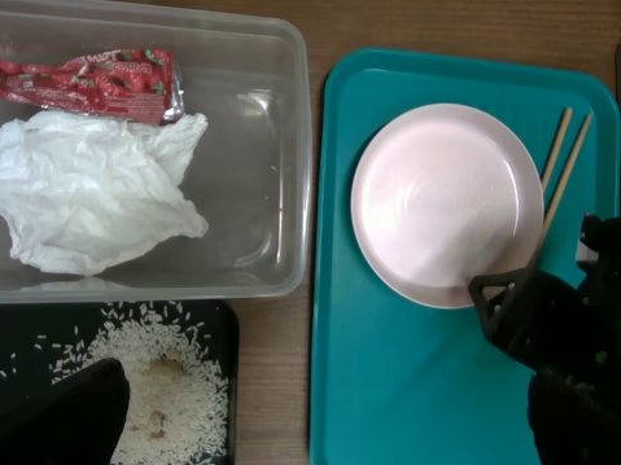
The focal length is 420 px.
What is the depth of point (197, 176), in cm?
36.8
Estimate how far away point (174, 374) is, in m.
0.36
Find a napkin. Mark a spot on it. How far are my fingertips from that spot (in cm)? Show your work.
Where the fingertips would meet: at (325, 383), depth ≈ 9.5 cm
Napkin: at (78, 188), depth ≈ 32.4 cm
Ahead = object depth - fingertip depth = 32.4 - 9.5 = 22.9 cm
Right of the fingertips ≈ -19.4 cm
Down from the fingertips ≈ -6.9 cm
Distance = sqrt(ahead^2 + right^2 + down^2) = sqrt(22.9^2 + (-19.4)^2 + (-6.9)^2) = 30.8 cm
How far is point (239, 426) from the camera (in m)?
0.37
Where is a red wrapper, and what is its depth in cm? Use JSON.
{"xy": [84, 79], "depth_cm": 31.3}
